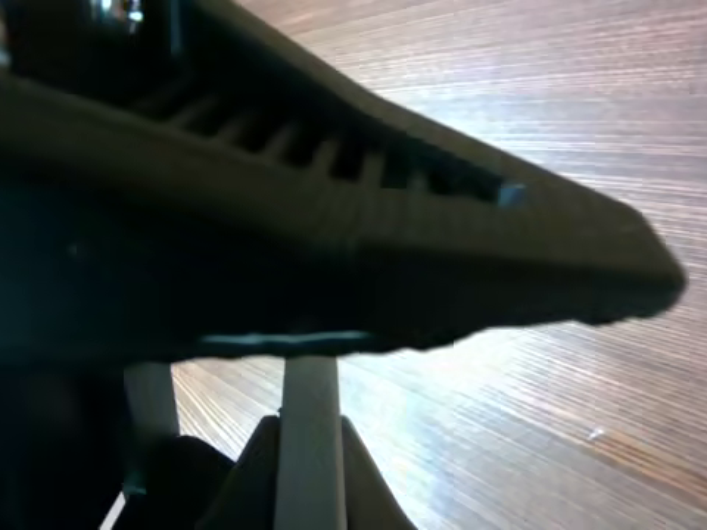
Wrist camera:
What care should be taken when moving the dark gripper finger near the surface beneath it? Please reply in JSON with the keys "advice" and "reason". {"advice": "Approach slowly and avoid dragging the finger across the surface.", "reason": "Rubbing contact could scratch the surface or wear the finger."}
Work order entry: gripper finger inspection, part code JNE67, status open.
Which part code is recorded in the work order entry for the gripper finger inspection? The recorded part code is JNE67.
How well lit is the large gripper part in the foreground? Poorly lit; mostly in deep shadow.
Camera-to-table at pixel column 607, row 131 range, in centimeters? 29.8 cm.
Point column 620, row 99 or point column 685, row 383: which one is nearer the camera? Point column 685, row 383.
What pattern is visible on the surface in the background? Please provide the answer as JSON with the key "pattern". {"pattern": "fine, streaky lines resembling wood grain"}
